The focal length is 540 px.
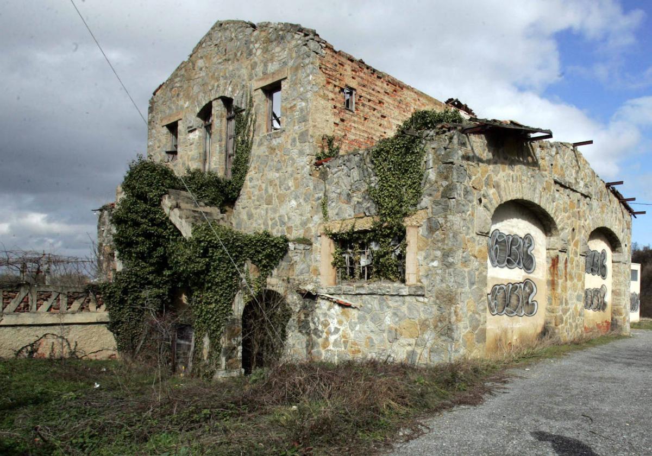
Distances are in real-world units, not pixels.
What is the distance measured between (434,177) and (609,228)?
26.6 feet

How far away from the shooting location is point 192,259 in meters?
11.2

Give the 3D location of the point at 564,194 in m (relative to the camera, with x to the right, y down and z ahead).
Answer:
(5.54, -0.79, 12.59)

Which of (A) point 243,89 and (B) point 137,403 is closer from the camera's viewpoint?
(B) point 137,403

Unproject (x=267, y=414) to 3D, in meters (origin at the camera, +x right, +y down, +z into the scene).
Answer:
(-0.71, 2.23, 6.50)

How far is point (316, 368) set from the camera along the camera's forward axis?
791cm

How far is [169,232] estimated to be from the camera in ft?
43.3

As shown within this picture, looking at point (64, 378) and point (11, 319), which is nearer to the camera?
point (64, 378)

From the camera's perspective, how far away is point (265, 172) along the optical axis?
43.2 feet

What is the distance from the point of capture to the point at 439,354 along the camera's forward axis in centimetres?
942

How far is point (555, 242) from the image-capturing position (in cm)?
1223

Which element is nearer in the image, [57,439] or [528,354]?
[57,439]

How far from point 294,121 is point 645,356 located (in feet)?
30.0

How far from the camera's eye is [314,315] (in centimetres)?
1180

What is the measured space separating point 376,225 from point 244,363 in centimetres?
467

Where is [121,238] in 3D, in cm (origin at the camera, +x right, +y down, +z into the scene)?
(-497, 26, 1320)

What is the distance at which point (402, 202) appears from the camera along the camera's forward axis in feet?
33.3

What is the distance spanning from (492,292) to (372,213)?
2800 millimetres

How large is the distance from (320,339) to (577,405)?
18.6 feet

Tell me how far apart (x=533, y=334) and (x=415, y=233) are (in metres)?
4.05

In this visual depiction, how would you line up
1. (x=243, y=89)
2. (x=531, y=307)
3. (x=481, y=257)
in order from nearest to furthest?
(x=481, y=257), (x=531, y=307), (x=243, y=89)

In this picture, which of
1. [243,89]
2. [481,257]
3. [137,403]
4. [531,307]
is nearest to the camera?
[137,403]

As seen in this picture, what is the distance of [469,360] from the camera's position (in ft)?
30.4
